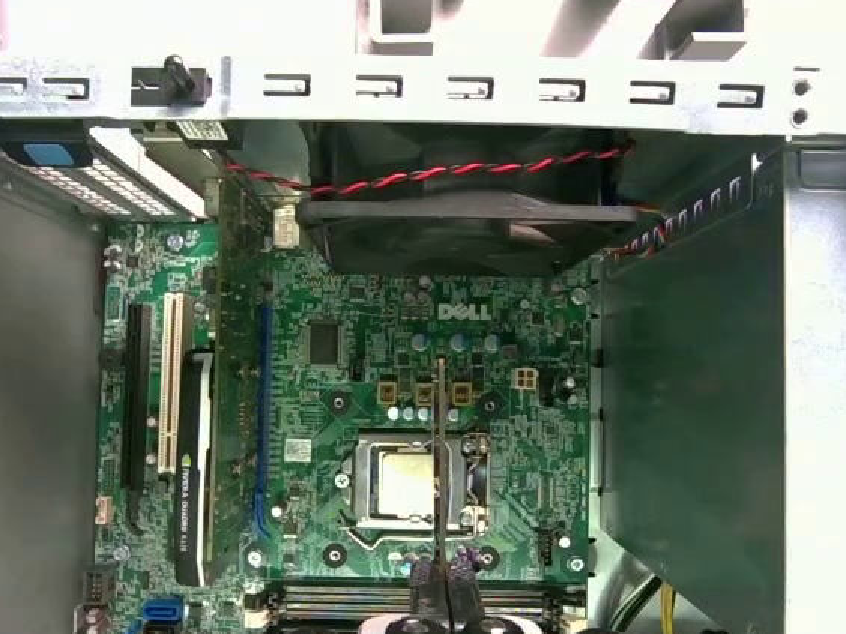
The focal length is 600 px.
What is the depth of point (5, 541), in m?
0.235
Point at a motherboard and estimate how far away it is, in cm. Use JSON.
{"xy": [278, 389], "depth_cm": 29.8}
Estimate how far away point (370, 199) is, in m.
0.158
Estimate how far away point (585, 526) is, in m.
0.295
